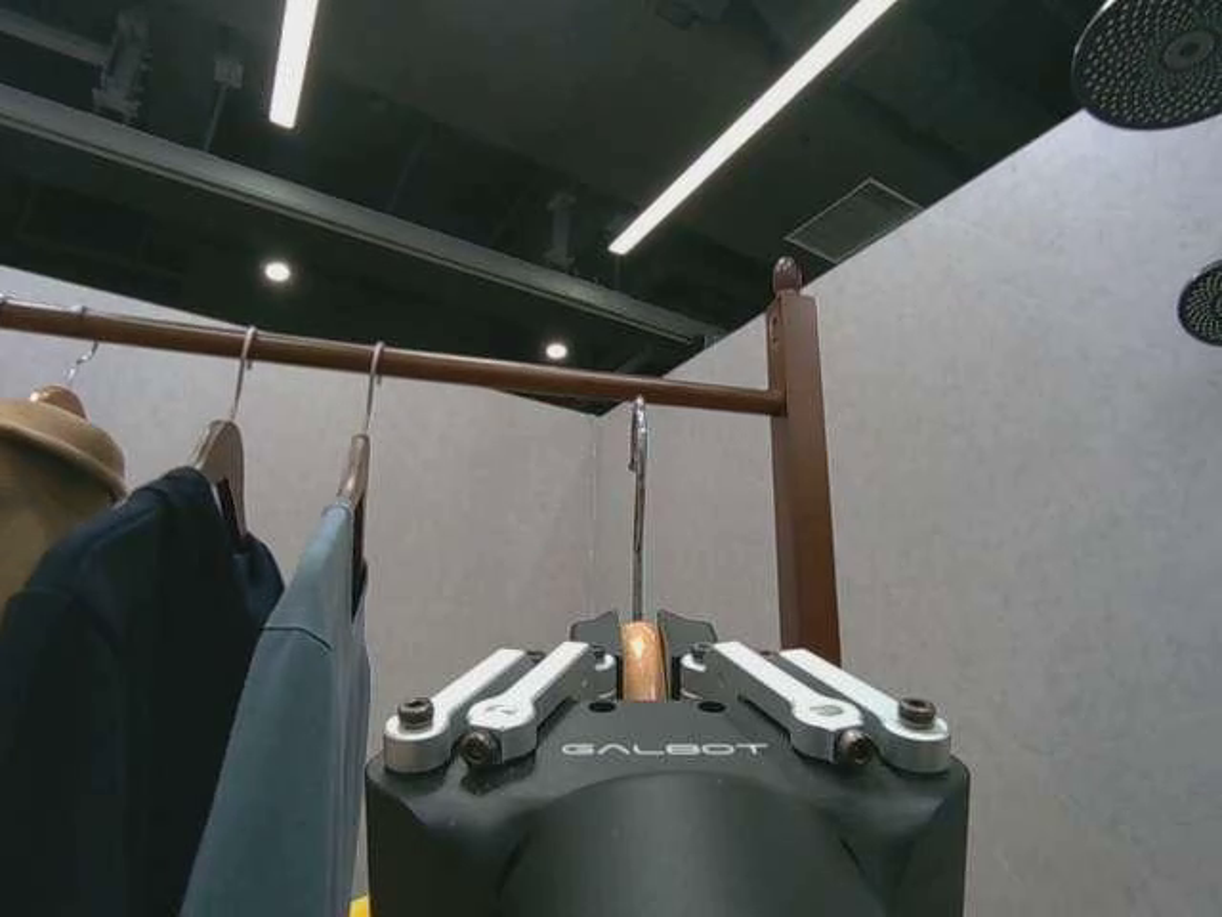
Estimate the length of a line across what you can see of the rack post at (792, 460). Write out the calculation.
Real size: about 4.5 cm
Opposite edges: (774, 462), (827, 459)
Size in pixels = sqrt((827 - 774)^2 + (462 - 459)^2) = 53 px
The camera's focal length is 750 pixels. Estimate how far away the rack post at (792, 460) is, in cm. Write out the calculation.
Distance = focal length * real size / size in pixels = 750 * 4.5 / 53 = 63.7 cm
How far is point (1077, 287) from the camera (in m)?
1.237
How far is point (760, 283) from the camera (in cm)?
453.0
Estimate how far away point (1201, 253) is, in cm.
107.3
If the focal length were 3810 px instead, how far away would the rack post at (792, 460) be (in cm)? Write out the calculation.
Distance = focal length * real size / size in pixels = 3810 * 4.5 / 53 = 323.5 cm
